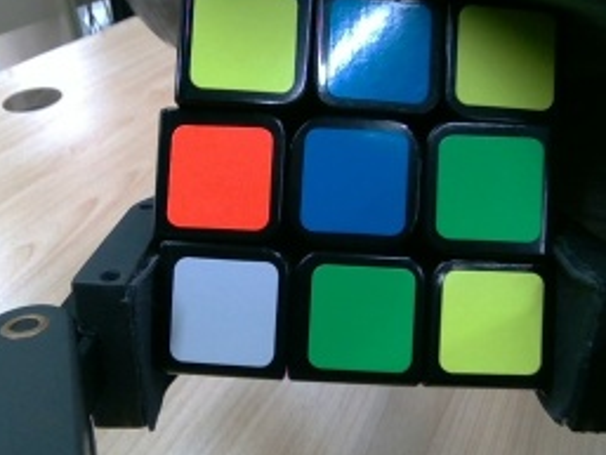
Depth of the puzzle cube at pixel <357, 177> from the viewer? It's 8.0 centimetres away.
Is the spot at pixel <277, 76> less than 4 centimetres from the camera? No.
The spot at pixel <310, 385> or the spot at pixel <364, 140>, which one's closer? The spot at pixel <364, 140>, by the look of it.
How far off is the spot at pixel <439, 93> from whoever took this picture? 8.0 centimetres from the camera.
